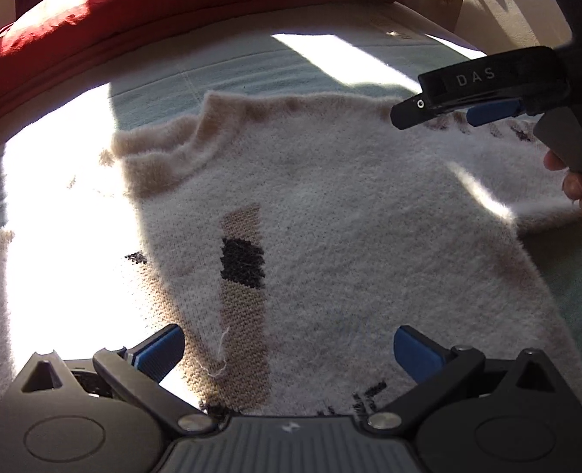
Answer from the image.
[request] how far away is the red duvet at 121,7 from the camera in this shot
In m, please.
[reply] 0.384 meters
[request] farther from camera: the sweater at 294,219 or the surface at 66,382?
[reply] the sweater at 294,219
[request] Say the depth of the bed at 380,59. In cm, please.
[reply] 40.6 centimeters
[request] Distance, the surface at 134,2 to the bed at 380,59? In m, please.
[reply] 0.416 meters
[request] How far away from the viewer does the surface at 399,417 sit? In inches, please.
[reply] 2.4 inches
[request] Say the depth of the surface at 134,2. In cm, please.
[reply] 39.0 centimeters
